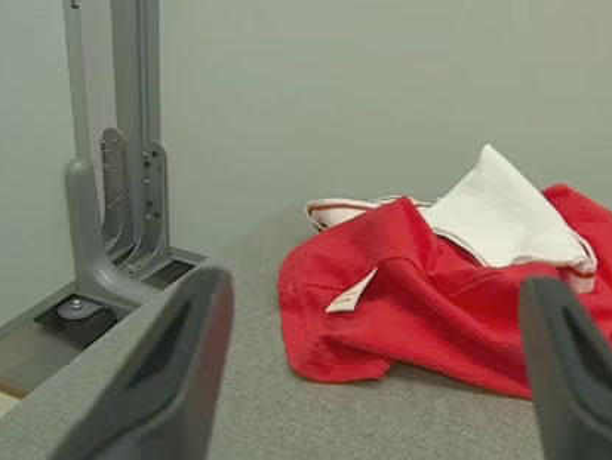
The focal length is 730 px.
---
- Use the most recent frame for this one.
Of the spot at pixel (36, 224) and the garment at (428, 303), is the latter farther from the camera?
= no
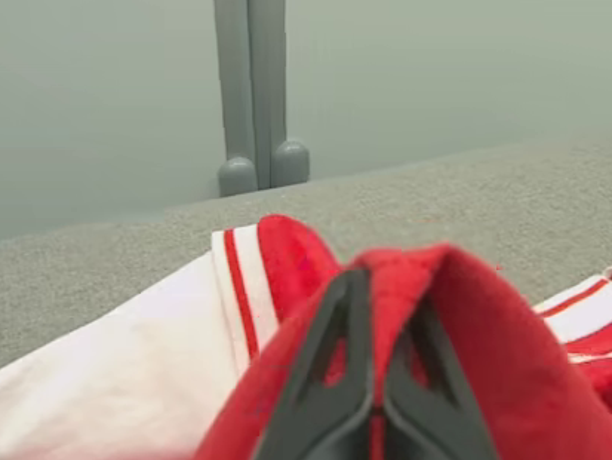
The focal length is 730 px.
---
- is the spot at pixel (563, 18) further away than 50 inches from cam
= no
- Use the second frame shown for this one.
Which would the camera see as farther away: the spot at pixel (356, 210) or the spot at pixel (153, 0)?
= spot at pixel (153, 0)
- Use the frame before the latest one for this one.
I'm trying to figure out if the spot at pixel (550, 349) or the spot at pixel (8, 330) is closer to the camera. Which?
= spot at pixel (550, 349)
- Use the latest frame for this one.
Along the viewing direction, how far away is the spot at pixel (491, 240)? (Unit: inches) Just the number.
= 13.8
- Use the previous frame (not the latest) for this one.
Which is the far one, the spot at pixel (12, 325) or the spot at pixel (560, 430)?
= spot at pixel (12, 325)
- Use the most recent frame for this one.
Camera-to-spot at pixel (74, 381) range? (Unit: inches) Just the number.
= 9.1
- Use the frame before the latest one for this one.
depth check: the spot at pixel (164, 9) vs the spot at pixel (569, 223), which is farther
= spot at pixel (164, 9)
